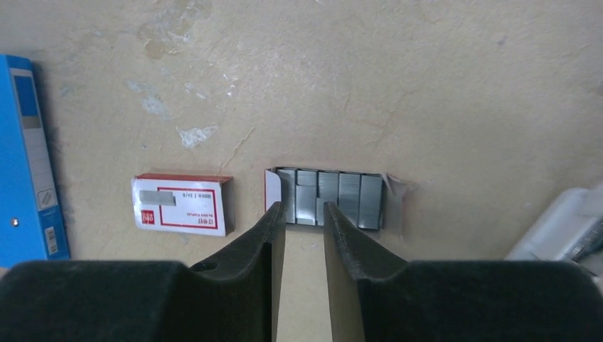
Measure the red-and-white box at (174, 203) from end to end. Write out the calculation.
Real size ≈ 7.0 cm
Edges: (133, 202), (233, 206)
Apparent size = √((233 − 133)² + (206 − 202)²) = 100 px
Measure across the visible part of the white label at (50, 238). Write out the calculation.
Real size ≈ 2.1 cm
Edges: (48, 227), (53, 253)
Apparent size = √((53 − 48)² + (253 − 227)²) = 26 px
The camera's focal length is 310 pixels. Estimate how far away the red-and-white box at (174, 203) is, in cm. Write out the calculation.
Depth = focal length × real size ÷ apparent size = 310 × 7.0 ÷ 100 = 21.7 cm
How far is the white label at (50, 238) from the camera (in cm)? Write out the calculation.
Depth = focal length × real size ÷ apparent size = 310 × 2.1 ÷ 26 = 25.0 cm
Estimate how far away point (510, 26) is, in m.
0.159
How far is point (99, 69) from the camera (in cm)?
21.4
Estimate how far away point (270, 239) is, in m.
0.095
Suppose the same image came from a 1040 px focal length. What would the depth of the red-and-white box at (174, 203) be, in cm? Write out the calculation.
Depth = focal length × real size ÷ apparent size = 1040 × 7.0 ÷ 100 = 72.8 cm
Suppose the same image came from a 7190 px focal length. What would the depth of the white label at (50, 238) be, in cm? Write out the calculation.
Depth = focal length × real size ÷ apparent size = 7190 × 2.1 ÷ 26 = 580.7 cm
